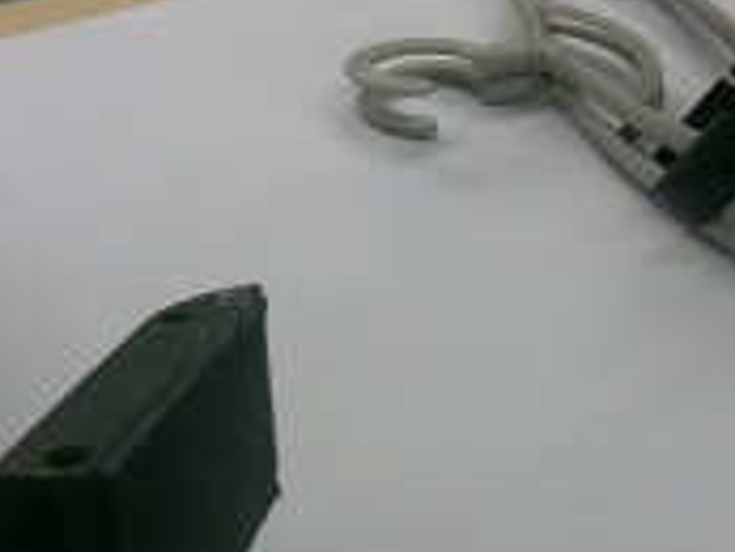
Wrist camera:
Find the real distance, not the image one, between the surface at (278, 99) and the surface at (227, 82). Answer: My estimate is 3 cm.
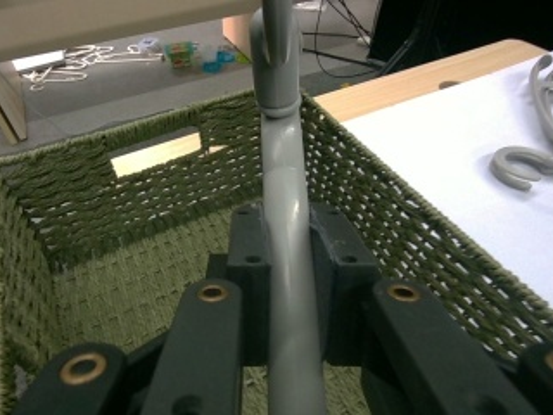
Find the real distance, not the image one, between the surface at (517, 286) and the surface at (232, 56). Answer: My estimate is 202 cm.
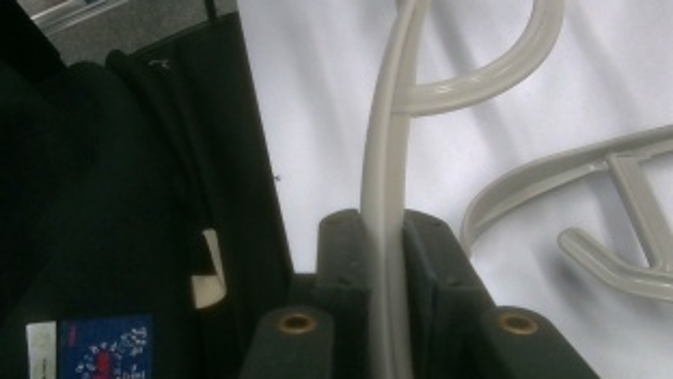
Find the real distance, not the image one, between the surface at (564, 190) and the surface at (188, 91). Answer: My estimate is 25 cm.
